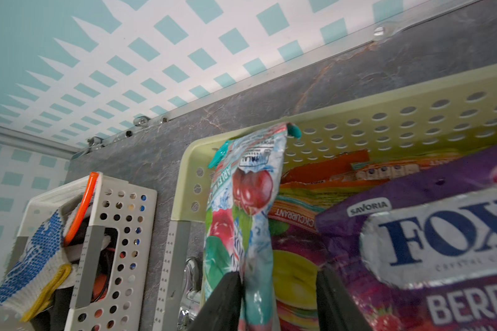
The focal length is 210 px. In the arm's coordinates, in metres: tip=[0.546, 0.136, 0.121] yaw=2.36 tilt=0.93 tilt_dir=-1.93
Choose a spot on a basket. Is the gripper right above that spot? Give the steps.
Basket: at (124, 202)
Spot straight below the gripper: (280, 287)
Offset right in the picture: about -0.275 m
Offset up in the picture: about 0.073 m
Picture right, in the arm's axes = (cos(yaw), sin(yaw)) = (cos(2.36), sin(2.36)) = (-0.710, 0.704)
Picture up, in the arm's axes = (-sin(yaw), cos(yaw)) = (-0.704, -0.710)
Move = offset right * picture right + offset up * picture up = -0.275 * (-0.710, 0.704) + 0.073 * (-0.704, -0.710) = (0.144, -0.245) m
Target = tip + move = (0.546, 0.136) + (0.144, -0.245) = (0.690, -0.109) m
Distance to move = sqrt(0.144^2 + (-0.245)^2) = 0.284 m
Lined up (within 0.02 m)? 0.284 >= 0.02, so no
